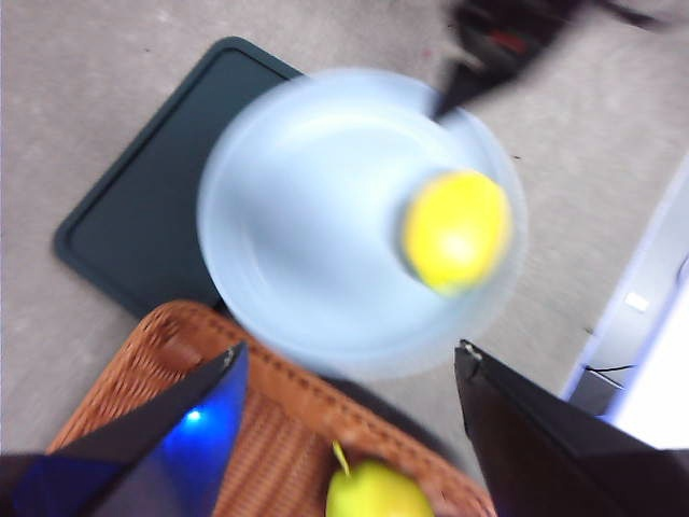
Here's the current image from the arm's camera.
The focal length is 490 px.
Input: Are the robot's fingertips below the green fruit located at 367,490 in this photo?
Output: No.
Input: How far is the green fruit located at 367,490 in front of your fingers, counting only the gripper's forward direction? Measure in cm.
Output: 12.8 centimetres or so.
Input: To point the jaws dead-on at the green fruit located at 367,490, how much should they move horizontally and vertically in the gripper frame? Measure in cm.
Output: The gripper should go 1.0 centimetres to the right and 17.7 centimetres down.
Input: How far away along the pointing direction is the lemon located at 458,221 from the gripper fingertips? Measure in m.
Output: It's 0.152 metres.
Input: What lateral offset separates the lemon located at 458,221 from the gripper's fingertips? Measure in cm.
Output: I'd say 6.0 centimetres to the right.
